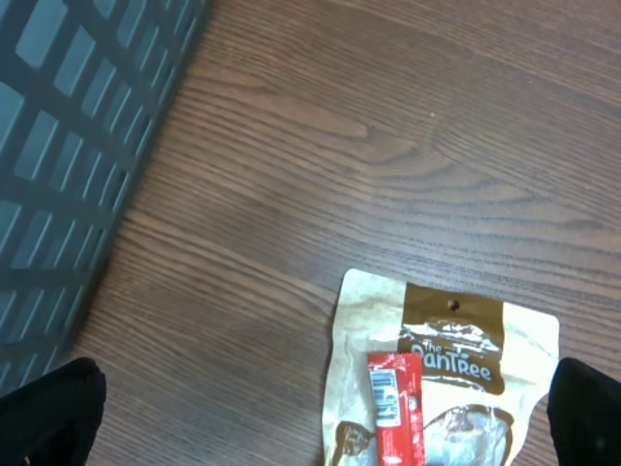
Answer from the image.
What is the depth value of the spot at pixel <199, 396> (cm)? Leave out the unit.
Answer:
28.6
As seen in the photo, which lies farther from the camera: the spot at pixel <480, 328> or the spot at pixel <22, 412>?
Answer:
spot at pixel <480, 328>
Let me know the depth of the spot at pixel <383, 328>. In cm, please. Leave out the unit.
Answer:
27.7
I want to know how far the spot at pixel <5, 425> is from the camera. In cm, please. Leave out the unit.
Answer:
6.6
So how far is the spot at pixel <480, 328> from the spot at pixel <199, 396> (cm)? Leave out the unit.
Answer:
19.5
